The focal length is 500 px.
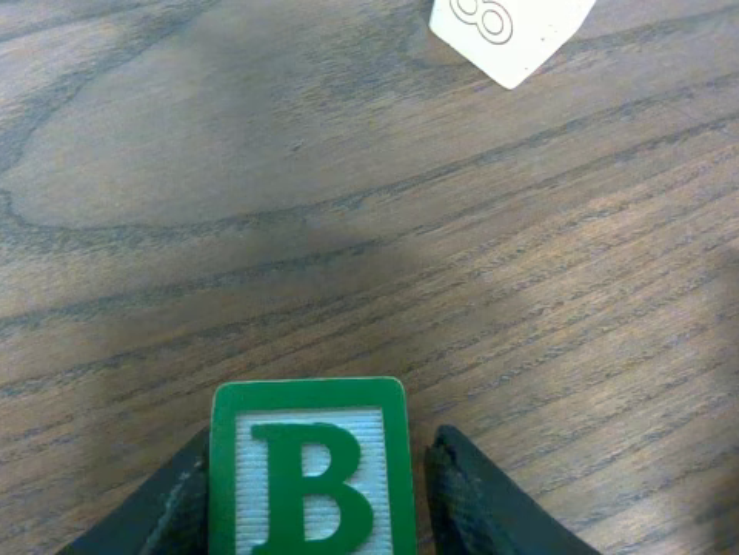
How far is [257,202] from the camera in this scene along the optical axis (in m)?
0.119

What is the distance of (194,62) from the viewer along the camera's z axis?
0.129 metres

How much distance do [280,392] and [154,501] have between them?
0.078 feet

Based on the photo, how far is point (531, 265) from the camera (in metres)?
0.119

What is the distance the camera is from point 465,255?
11.9cm

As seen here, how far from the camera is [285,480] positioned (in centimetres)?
7.5

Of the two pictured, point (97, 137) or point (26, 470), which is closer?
point (26, 470)

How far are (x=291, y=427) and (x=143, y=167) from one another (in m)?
0.079

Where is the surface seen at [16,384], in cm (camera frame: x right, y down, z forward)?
(-7.7, 2.3, 10.1)

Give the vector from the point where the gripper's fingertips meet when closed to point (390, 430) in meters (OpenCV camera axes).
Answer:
(0.013, -0.009, -0.015)

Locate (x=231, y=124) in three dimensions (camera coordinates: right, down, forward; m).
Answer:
(-0.035, -0.039, 0.124)

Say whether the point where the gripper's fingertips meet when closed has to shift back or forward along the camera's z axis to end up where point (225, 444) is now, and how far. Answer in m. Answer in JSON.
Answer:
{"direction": "back", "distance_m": 0.018}

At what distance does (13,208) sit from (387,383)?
10.0 cm

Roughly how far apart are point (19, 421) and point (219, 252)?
5.6 centimetres

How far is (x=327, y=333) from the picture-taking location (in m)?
0.111

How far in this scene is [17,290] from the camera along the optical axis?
0.352ft

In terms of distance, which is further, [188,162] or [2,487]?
[188,162]

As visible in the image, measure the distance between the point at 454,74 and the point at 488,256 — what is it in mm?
51

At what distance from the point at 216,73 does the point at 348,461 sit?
10.4 cm

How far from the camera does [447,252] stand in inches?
4.66

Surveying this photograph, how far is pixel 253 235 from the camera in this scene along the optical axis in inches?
4.56

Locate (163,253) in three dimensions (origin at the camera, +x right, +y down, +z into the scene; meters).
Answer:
(-0.048, -0.006, 0.113)

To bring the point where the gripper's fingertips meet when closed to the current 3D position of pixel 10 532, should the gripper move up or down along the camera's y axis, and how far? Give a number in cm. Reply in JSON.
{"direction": "down", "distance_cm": 1.7}

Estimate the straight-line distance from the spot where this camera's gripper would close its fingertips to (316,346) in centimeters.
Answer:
2.4
